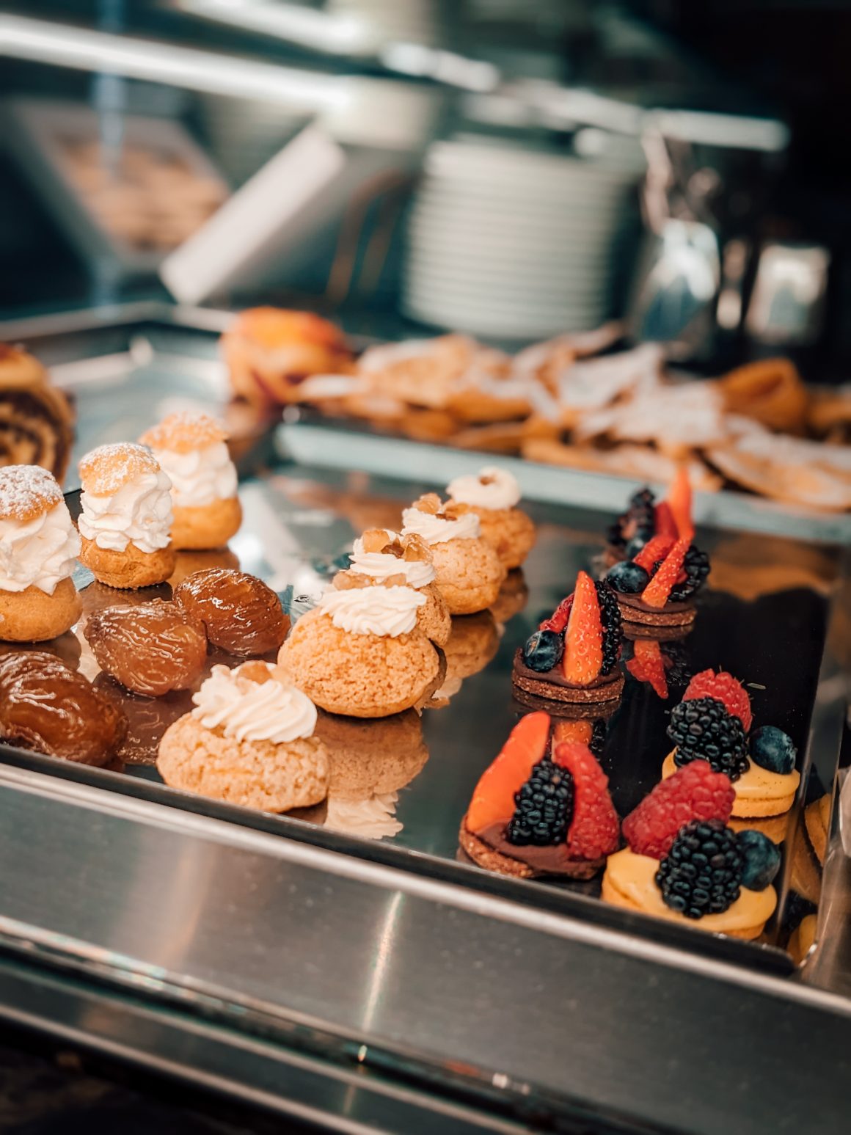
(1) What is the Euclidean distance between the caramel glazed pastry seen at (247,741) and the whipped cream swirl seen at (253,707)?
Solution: 0.8 cm.
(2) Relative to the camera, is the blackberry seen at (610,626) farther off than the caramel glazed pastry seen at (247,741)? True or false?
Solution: True.
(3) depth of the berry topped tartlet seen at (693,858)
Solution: 38.6 cm.
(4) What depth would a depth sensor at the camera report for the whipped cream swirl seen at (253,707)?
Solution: 42.1 cm.
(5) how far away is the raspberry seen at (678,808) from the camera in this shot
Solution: 40.2 cm.
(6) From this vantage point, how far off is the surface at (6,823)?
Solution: 40.1 cm.
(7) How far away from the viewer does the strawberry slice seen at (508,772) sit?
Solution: 41.0 cm.
